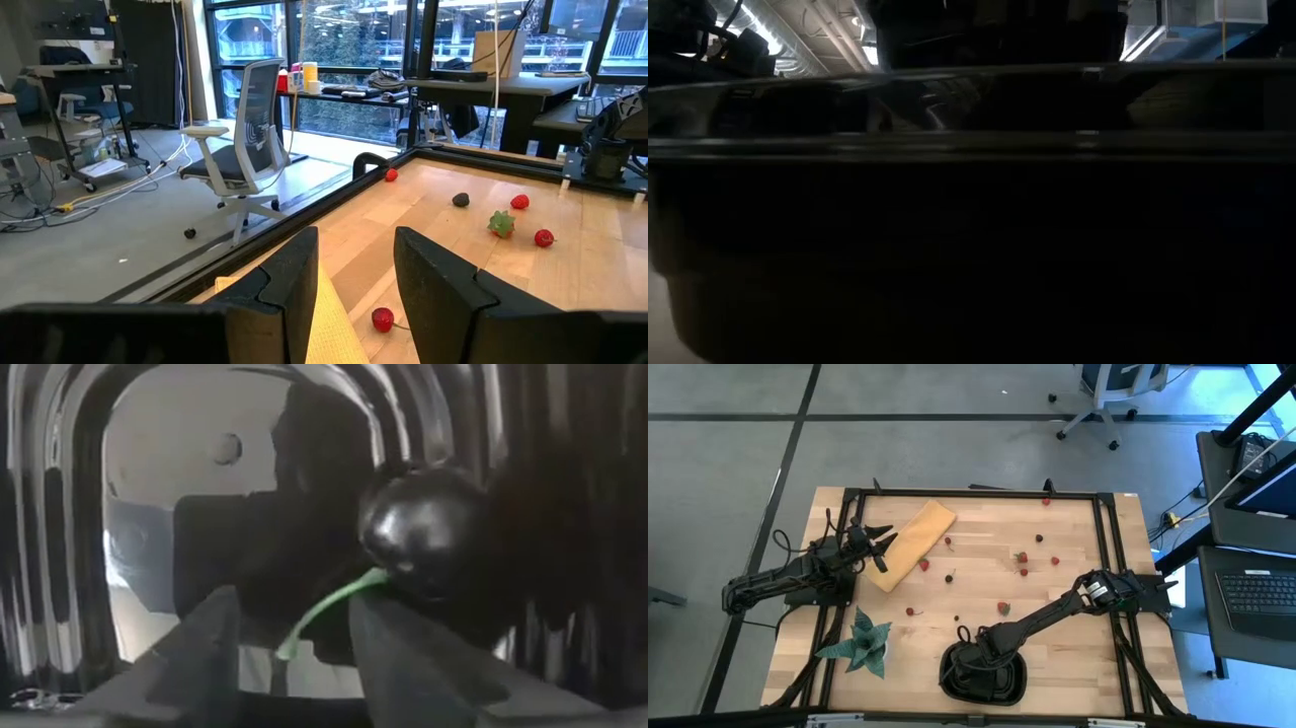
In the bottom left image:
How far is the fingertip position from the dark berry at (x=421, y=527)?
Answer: 3.3 centimetres
